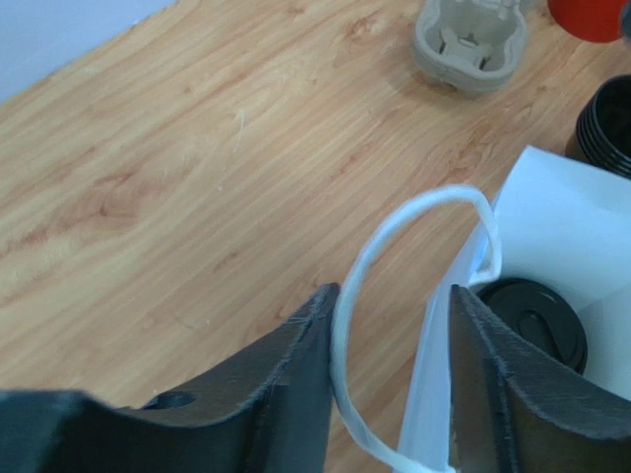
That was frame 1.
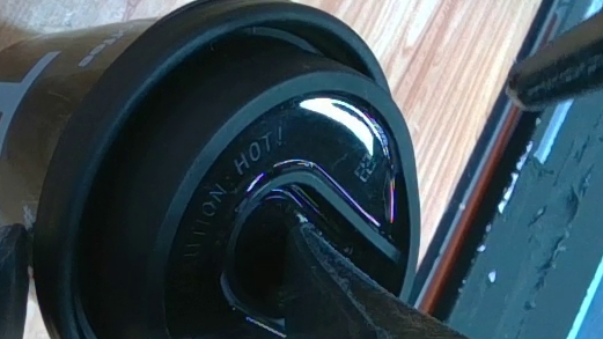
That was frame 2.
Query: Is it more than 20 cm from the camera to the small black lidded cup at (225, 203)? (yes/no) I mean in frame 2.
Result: No
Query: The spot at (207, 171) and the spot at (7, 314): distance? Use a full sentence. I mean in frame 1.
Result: The real-world distance between the spot at (207, 171) and the spot at (7, 314) is approximately 19.7 cm.
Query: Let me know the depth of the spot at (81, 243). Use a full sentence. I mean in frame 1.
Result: The spot at (81, 243) is at a depth of 49.4 cm.
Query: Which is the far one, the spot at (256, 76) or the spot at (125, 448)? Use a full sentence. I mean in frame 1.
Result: Comparing the spot at (125, 448) and the spot at (256, 76), the more distant object is the spot at (256, 76).
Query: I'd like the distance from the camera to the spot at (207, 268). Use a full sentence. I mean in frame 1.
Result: The spot at (207, 268) has a depth from the camera of 48.5 cm.
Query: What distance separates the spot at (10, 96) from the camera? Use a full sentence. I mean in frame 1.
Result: The distance from the camera to the spot at (10, 96) is 54.8 cm.
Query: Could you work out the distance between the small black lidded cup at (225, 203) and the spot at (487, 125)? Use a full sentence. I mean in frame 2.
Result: The distance separating the small black lidded cup at (225, 203) and the spot at (487, 125) is roughly 28.2 cm.
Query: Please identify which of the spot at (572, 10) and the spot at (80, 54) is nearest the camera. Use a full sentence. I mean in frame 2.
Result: Looking at the spot at (572, 10) and the spot at (80, 54), the camera sits closer to the spot at (80, 54).
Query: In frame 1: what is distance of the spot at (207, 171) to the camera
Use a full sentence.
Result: The camera depth at the spot at (207, 171) is 51.9 cm.
